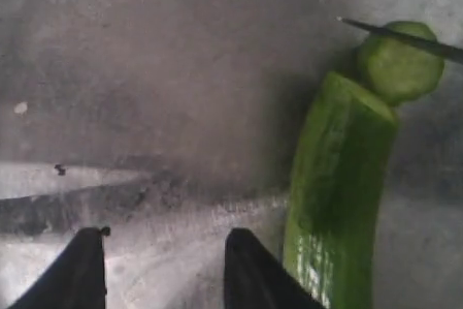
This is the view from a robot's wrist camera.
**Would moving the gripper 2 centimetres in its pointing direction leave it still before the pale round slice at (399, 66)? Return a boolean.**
true

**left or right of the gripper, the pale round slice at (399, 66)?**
right

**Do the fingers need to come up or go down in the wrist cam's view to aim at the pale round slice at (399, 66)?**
up

